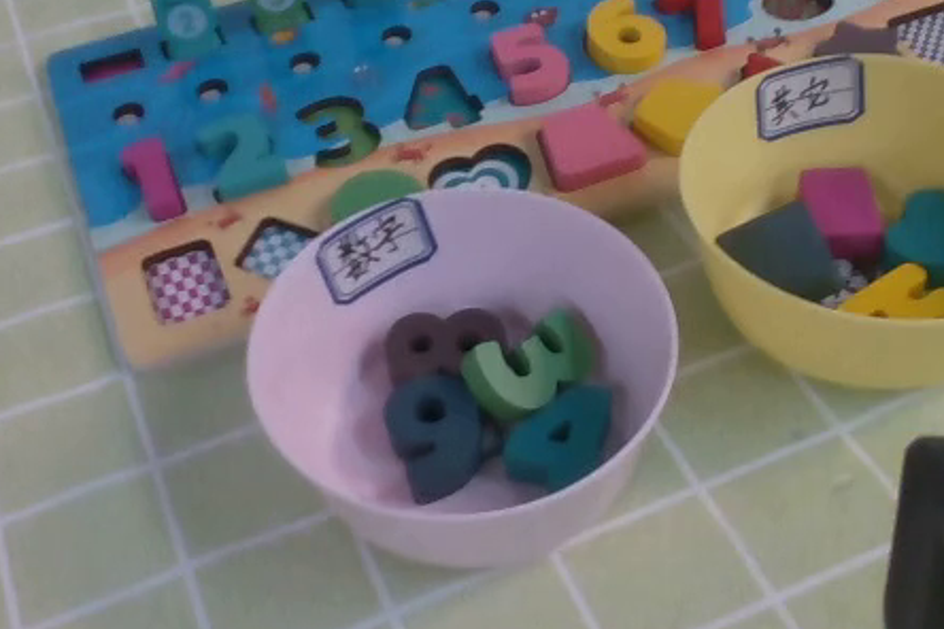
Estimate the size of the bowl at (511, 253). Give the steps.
True span ~ 11.5 cm
Edges: (374, 543), (536, 197)
Apparent span = sqrt((536 - 374)**2 + (543 - 197)**2) = 382 px
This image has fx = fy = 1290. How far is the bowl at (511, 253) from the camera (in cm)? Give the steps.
Distance from the camera = focal length * true span / apparent span = 1290 * 11.5 / 382 = 38.8 cm
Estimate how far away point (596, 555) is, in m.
0.360
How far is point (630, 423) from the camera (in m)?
0.369
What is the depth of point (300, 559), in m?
0.365
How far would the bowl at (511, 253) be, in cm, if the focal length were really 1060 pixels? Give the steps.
Distance from the camera = focal length * true span / apparent span = 1060 * 11.5 / 382 = 31.9 cm
